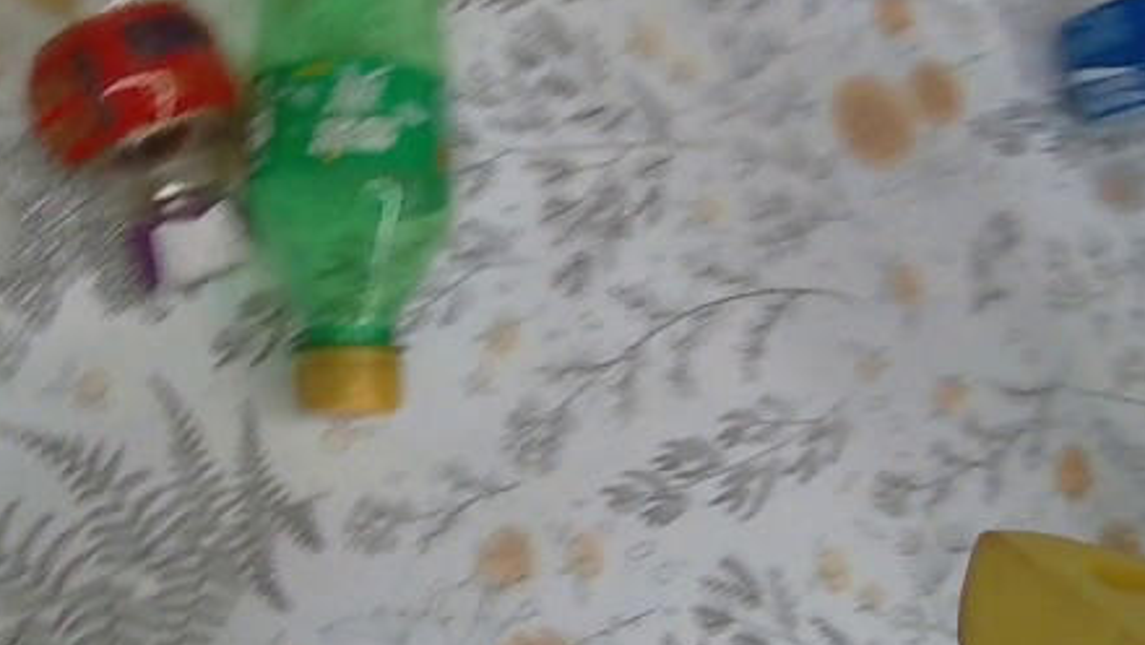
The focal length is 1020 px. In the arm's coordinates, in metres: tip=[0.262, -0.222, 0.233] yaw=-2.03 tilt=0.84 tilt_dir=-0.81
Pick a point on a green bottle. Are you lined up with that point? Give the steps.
Green bottle: pixel (344, 131)
Spot straight below the gripper: (168, 576)
Error right in the picture ≈ 0.030 m
Error up in the picture ≈ 0.112 m
Picture right, in the arm's axes = (cos(yaw), sin(yaw)) = (cos(-2.03), sin(-2.03)) = (-0.443, -0.896)
Picture up, in the arm's axes = (-sin(yaw), cos(yaw)) = (0.896, -0.443)
Move = error right · picture right + error up · picture up = 0.030 · (-0.443, -0.896) + 0.112 · (0.896, -0.443) = (0.087, -0.076) m
Goal = tip + move = (0.262, -0.222) + (0.087, -0.076) = (0.349, -0.298) m
Length of the move = √(0.087² + (-0.076)²) = 0.116 m
Lined up (within 0.02 m)? 0.116 ≥ 0.02, so no
